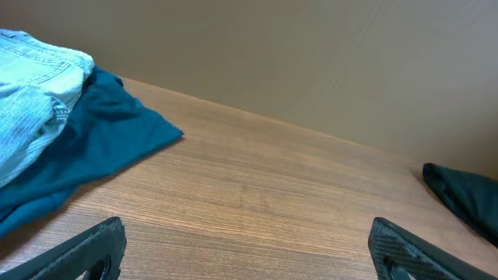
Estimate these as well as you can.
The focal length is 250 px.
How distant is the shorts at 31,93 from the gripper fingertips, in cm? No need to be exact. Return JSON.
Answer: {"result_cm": 33}
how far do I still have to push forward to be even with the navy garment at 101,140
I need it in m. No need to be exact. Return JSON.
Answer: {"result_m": 0.24}
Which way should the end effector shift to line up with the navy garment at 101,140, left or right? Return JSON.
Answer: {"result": "left"}
